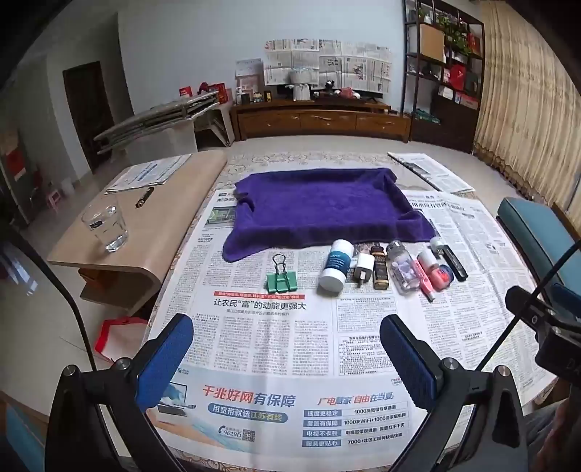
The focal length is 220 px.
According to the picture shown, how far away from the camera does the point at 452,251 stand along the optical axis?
1.142 ft

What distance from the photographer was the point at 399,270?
0.308 m

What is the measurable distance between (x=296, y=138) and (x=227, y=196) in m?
1.783

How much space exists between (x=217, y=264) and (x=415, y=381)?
34.0 centimetres

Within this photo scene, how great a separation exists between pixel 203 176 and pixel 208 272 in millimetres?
303

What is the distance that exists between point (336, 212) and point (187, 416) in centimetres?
42.4

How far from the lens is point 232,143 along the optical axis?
2.014m

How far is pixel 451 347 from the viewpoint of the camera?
0.228 meters

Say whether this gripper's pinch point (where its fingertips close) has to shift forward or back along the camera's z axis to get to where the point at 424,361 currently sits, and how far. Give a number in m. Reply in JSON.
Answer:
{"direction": "back", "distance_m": 0.065}

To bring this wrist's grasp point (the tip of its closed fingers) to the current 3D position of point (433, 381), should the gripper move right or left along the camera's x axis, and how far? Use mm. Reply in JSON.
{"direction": "right", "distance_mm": 51}

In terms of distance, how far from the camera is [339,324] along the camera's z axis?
0.277 meters

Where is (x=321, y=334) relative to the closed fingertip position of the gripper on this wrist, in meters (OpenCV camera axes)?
(0.044, 0.069, 0.138)

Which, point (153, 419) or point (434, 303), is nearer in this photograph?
point (153, 419)

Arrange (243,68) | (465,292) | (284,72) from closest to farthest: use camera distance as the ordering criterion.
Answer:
(465,292) → (284,72) → (243,68)

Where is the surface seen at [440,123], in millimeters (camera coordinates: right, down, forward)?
(1756, -1486, 1784)

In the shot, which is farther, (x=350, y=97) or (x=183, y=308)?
(x=350, y=97)

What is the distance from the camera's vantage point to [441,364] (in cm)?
6.1

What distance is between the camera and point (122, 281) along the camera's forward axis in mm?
467

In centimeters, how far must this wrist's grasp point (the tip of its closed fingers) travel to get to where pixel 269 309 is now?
17.6

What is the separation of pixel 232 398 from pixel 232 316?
11.3 centimetres

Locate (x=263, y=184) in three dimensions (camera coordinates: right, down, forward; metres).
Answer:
(-0.054, -0.158, 0.499)

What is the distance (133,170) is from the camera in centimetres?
61.1

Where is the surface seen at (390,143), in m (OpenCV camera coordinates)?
(1.048, -1.112, 1.893)

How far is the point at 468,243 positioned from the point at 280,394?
44.7 cm

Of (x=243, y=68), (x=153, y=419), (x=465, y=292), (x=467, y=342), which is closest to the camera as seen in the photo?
(x=153, y=419)

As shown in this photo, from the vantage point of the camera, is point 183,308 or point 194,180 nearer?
point 183,308

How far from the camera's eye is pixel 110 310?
1.648 ft
